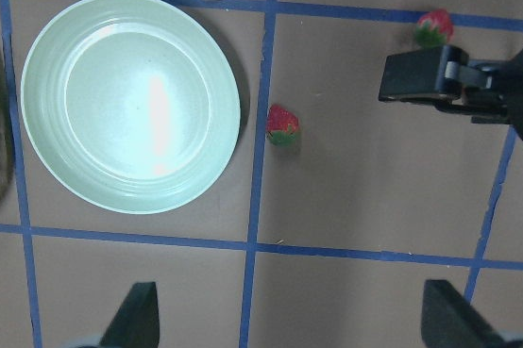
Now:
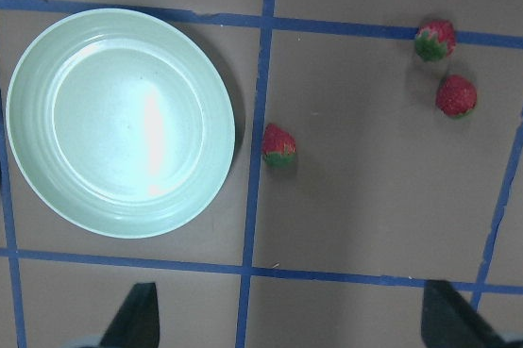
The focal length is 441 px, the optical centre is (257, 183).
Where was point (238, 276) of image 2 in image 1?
[243, 252]
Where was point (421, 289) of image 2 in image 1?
[420, 265]
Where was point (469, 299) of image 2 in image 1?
[467, 275]
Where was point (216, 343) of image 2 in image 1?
[222, 318]
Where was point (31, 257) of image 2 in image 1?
[45, 234]
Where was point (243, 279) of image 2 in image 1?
[248, 255]
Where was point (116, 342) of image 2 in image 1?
on the gripper
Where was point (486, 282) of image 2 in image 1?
[484, 258]
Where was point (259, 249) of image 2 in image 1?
[263, 226]
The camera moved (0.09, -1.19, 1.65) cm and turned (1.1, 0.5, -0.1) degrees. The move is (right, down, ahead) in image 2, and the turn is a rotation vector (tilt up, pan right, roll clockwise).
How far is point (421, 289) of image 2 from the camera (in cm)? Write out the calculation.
In image 1: (420, 265)
Lens distortion: small
Without the rotation = (420, 265) rotated by (-1.1, -0.5, 0.1) degrees = (416, 274)
Shift in y = 274 - 289 = -15 px
Pixels from centre = 274 - 183 = 91 px
Depth = (focal length * move down - pixels from centre * move ahead) / shift = (441 * (-1.19) - 91 * 1.65) / (-15) = (-524.79 - 150.15) / (-15) = -674.94 / (-15) = 45.0 cm
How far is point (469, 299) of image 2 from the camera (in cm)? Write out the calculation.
In image 1: (467, 275)
Lens distortion: small
Without the rotation = (467, 275) rotated by (-1.1, -0.5, 0.1) degrees = (463, 284)
Shift in y = 284 - 299 = -15 px
Pixels from centre = 284 - 183 = 101 px
Depth = (focal length * move down - pixels from centre * move ahead) / shift = (441 * (-1.19) - 101 * 1.65) / (-15) = (-524.79 - 166.65) / (-15) = -691.44 / (-15) = 46.1 cm
